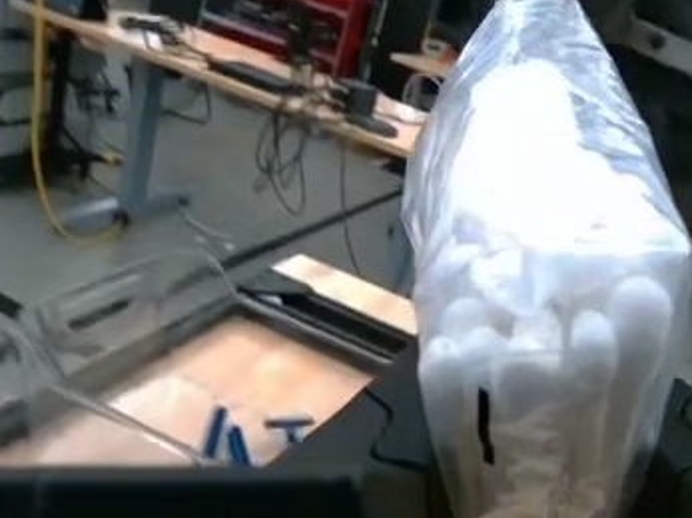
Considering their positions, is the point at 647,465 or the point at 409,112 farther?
the point at 409,112

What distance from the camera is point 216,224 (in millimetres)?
3009

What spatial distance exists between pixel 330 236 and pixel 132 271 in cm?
266.3

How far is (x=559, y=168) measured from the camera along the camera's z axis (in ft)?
0.224

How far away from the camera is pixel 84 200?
9.488ft

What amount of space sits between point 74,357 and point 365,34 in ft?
15.276

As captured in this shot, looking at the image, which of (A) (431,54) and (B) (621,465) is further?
(A) (431,54)

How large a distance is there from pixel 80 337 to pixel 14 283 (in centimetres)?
195.1

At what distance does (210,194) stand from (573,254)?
3.325m

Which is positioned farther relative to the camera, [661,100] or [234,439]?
[234,439]

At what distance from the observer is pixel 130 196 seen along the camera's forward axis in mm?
2871

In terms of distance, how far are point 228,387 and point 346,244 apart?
2574 millimetres

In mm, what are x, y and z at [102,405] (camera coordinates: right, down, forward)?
(-177, 108, 517)

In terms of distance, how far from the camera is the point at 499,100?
3.25 inches

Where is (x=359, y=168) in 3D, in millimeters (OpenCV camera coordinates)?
(98, -558, 3988)

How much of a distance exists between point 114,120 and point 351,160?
1.319 meters

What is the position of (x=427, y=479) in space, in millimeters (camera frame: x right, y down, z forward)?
(8, 21, 61)

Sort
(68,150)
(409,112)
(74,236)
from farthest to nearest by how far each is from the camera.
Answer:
1. (68,150)
2. (74,236)
3. (409,112)

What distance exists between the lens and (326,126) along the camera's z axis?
2023mm

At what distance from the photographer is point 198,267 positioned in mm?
587

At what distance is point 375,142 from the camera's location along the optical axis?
1.945 meters

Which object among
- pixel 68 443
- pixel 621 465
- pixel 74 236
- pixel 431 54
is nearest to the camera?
pixel 621 465

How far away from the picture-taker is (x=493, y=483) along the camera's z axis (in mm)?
62
